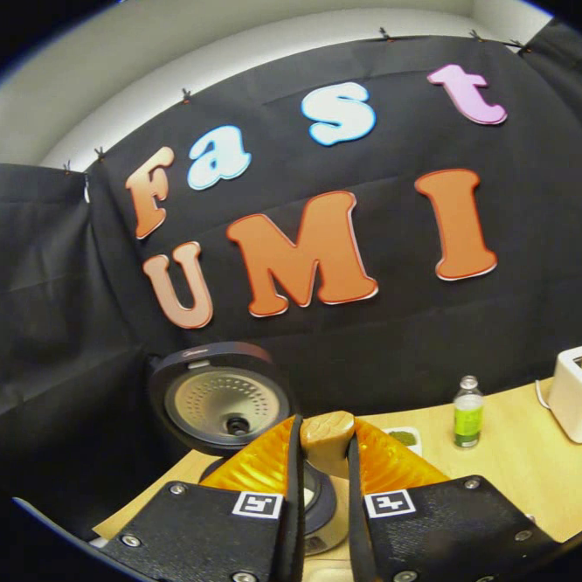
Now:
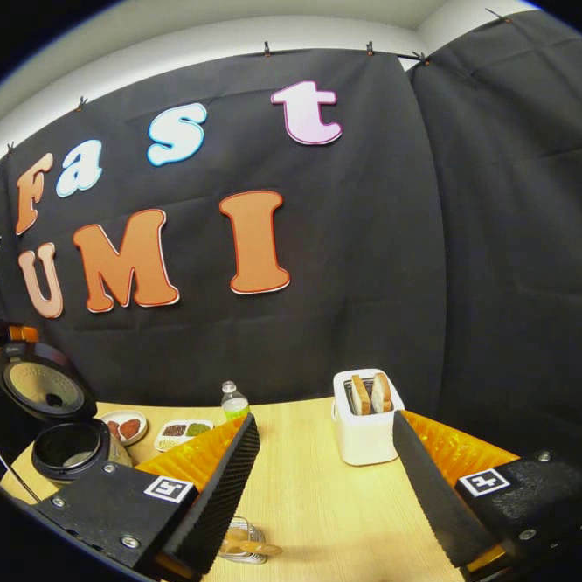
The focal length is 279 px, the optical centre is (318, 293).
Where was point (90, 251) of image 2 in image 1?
[254, 245]
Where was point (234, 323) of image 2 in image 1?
[439, 314]
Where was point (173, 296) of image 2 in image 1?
[370, 289]
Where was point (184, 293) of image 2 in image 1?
[380, 284]
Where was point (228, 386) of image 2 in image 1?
[467, 381]
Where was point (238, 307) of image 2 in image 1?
[441, 295]
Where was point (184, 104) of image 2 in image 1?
[334, 83]
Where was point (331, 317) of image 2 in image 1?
[535, 300]
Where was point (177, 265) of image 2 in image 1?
[370, 253]
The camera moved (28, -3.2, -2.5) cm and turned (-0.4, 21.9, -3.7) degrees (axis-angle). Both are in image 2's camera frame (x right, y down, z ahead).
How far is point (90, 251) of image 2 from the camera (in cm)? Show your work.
In image 1: (254, 245)
Lens distortion: too large to triangulate
Depth ≈ 66.3 cm
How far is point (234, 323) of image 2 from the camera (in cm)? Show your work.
In image 1: (439, 314)
Lens distortion: too large to triangulate
Depth ≈ 76.2 cm
